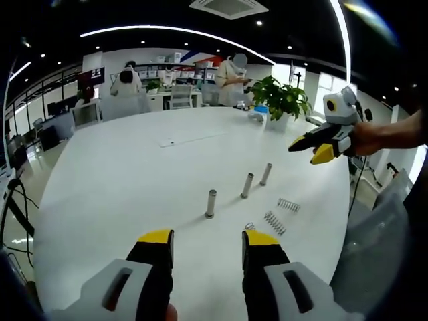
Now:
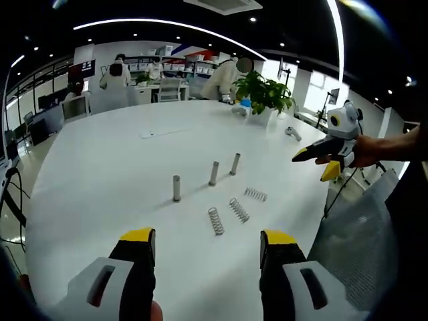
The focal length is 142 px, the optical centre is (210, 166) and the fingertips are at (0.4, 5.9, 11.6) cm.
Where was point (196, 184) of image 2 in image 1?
[228, 197]
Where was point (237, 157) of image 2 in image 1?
[269, 167]
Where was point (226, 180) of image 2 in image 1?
[257, 192]
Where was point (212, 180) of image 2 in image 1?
[244, 193]
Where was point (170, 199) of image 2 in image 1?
[203, 215]
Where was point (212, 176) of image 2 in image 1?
[246, 188]
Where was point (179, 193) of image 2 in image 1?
[213, 208]
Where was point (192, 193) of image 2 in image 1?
[224, 207]
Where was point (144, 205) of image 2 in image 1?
[173, 222]
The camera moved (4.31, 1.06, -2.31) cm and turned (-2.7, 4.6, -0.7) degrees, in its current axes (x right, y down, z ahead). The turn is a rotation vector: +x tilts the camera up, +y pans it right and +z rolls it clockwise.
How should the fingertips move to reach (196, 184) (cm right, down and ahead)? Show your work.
Match in image 1: (228, 197)
Lens distortion: small
Without the rotation = (228, 197) rotated by (2.7, -4.6, 0.7) degrees = (216, 190)
Shift in x = 216 - 196 = 20 px
Pixels from centre = 216 - 210 = 6 px
Depth = (focal length * move right - pixels from centre * move ahead) / shift = (142 * 4.31 - 6 * (-2.31)) / 20 = (612.02 - (-13.86)) / 20 = 625.88 / 20 = 31.3 cm
Right of the camera = (x - centre x) * depth / focal length = (196 - 210) * 31.3 / 142 = -3.1 cm
Down from the camera = (y - centre y) * depth / focal length = (184 - 166) * 31.3 / 142 = 4.0 cm
Offset = (right, down, depth) - fingertips = (-3.1, 4.0, 31.3) - (0.4, 5.9, 11.6) = (-3.5, -1.9, 19.7) cm
If I closed now, would that point be between the fingertips? no
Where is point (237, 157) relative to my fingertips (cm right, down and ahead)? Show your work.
Match in image 1: (269, 167)
Lens distortion: too large to triangulate
Depth ~ 33.6 cm
Right of the camera ~ 6.6 cm
Down from the camera ~ -2.2 cm
Offset = (right, down, depth) - fingertips = (6.6, -2.2, 33.6) - (0.4, 5.9, 11.6) = (6.2, -8.1, 22.0) cm
If I closed now, would that point be between the fingertips? no
